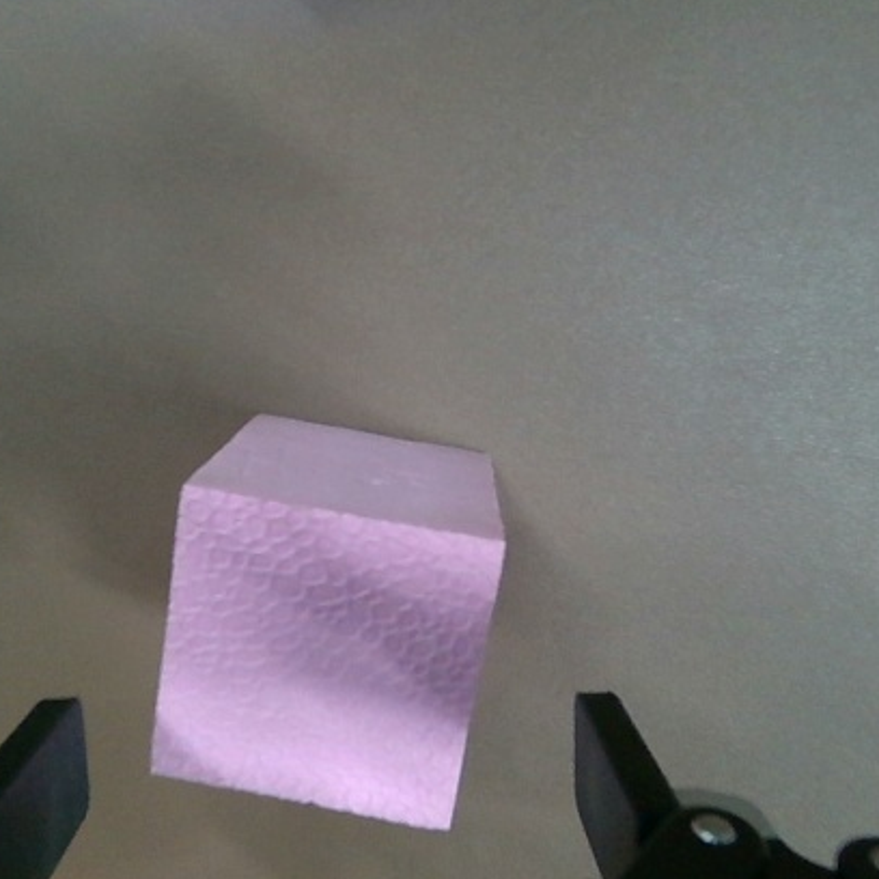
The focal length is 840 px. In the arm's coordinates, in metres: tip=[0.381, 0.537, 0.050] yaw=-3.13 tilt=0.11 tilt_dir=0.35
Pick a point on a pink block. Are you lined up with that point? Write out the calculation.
Pink block: pixel (341, 550)
Where the gripper would land: (331, 705)
Gap right in the picture ≈ 0.004 m
Gap up in the picture ≈ 0.034 m
Picture right, in the arm's axes = (cos(yaw), sin(yaw)) = (cos(-3.13), sin(-3.13)) = (-1.000, -0.012)
Picture up, in the arm's axes = (-sin(yaw), cos(yaw)) = (0.012, -1.000)
Move = gap right * picture right + gap up * picture up = 0.004 * (-1.000, -0.012) + 0.034 * (0.012, -1.000) = (-0.004, -0.034) m
New position = tip + move = (0.381, 0.537) + (-0.004, -0.034) = (0.377, 0.503) m
Length of the move = sqrt((-0.004)^2 + (-0.034)^2) = 0.034 m
Lined up (within 0.02 m)? 0.034 >= 0.02, so no
